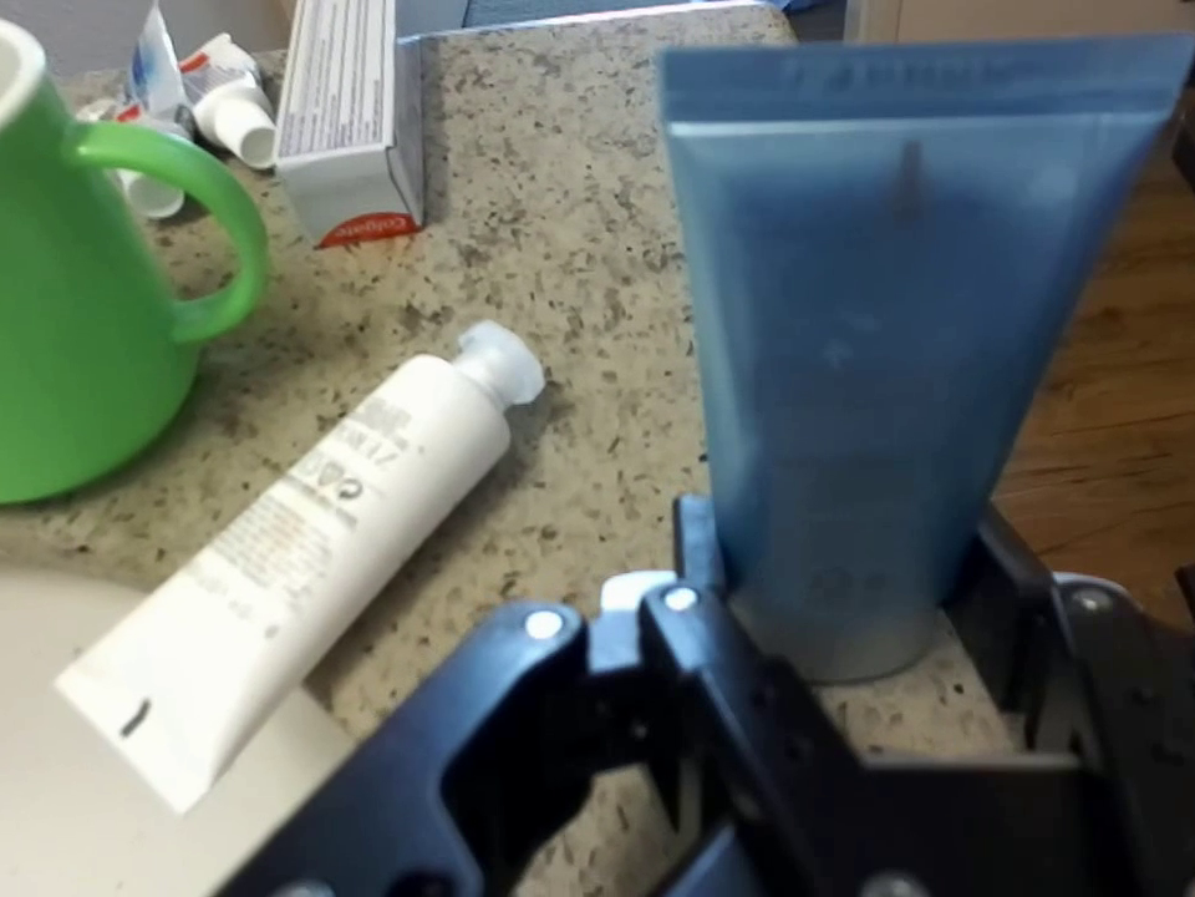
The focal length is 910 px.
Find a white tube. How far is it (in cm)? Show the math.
Location: (182, 680)
Endpoints: (117, 748), (527, 350)
Size in pixels = sqrt((527 - 117)**2 + (748 - 350)**2) = 571 px
Actual size ~ 11.2 cm
Depth = focal length * actual size / size in pixels = 910 * 11.2 / 571 = 17.8 cm
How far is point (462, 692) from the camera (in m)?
0.104
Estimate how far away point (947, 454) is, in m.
0.129
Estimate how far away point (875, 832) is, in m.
0.075
